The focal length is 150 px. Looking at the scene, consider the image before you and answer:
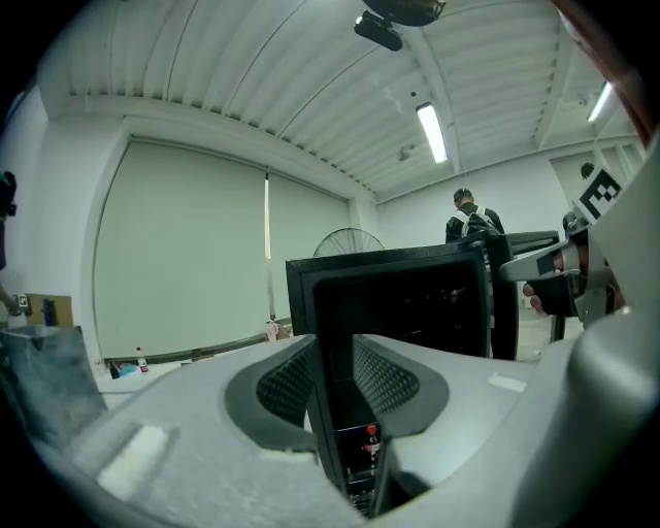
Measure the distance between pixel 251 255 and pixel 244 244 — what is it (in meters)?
0.127

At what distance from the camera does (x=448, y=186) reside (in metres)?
2.370

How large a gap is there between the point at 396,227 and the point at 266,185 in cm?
260.1

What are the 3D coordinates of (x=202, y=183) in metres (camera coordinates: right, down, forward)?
(-1.299, -0.796, 1.232)

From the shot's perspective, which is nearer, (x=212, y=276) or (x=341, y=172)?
(x=212, y=276)

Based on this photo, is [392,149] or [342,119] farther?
[392,149]

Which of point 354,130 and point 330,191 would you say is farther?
point 330,191

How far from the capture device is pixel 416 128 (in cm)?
155.8

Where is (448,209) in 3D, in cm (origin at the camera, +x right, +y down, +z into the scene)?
(218.9, -94.4, 240.2)

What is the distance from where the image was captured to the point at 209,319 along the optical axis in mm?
1173

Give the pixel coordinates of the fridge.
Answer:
(402, 299)

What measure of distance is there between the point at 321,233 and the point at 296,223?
0.441 meters

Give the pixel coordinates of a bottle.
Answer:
[372,443]

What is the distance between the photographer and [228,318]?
1.300 meters

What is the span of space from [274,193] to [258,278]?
1.094 metres

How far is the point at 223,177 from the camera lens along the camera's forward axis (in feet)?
4.564

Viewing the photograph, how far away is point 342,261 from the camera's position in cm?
22.0

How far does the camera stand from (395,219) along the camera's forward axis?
10.260ft

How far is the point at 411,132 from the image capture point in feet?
5.369
